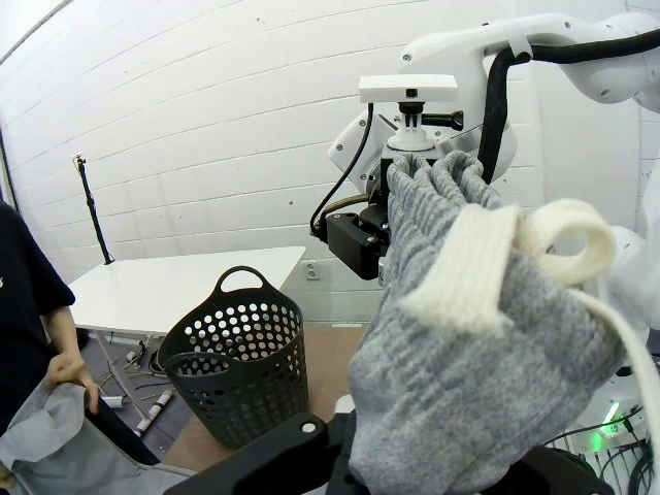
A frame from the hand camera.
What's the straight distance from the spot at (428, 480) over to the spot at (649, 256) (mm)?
596 millimetres
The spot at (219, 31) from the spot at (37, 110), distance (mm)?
1595 millimetres
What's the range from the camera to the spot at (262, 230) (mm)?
1923 millimetres
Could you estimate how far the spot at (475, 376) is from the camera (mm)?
62 millimetres
